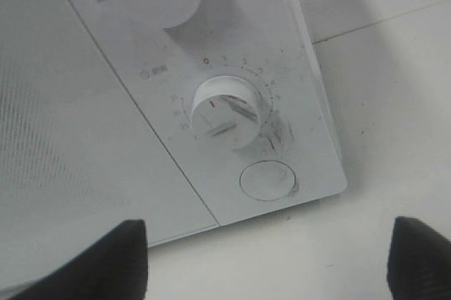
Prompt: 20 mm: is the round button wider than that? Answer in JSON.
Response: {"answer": true}

